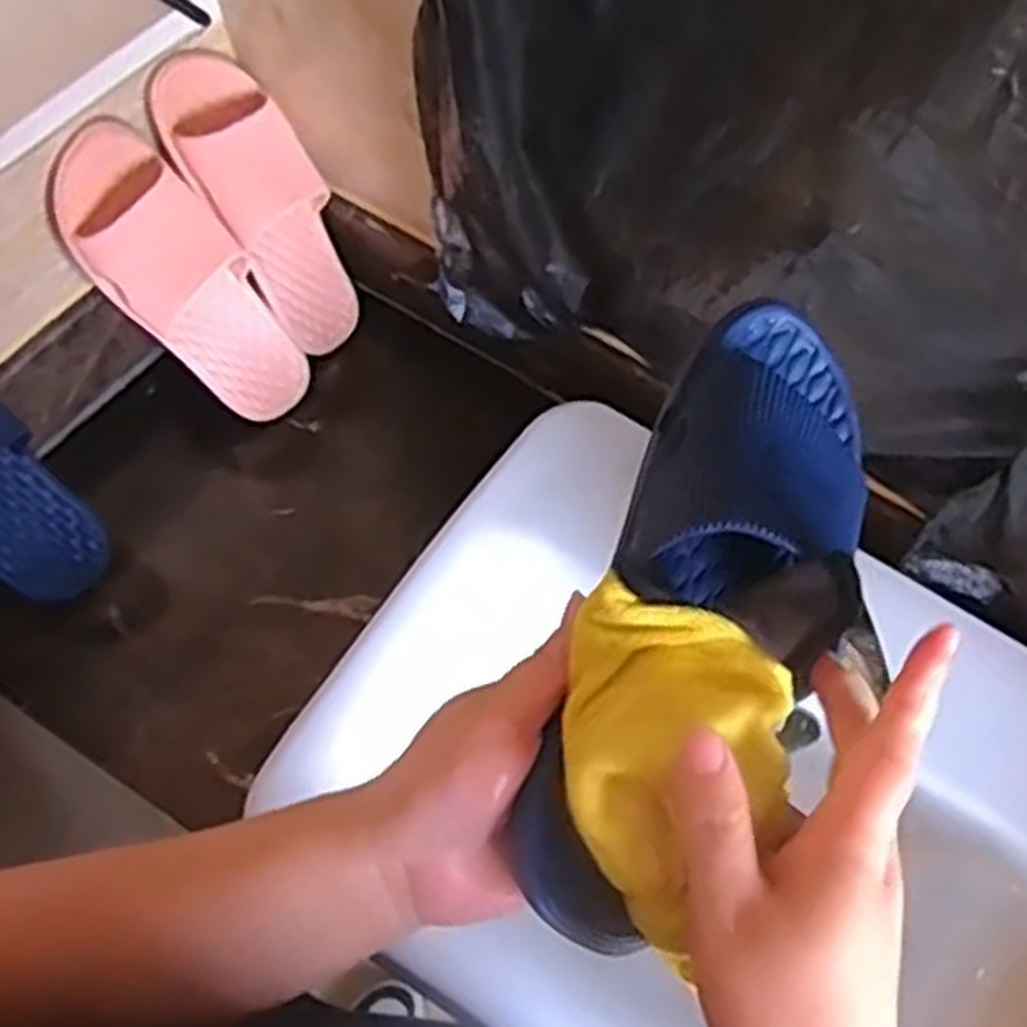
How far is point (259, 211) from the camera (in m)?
0.861
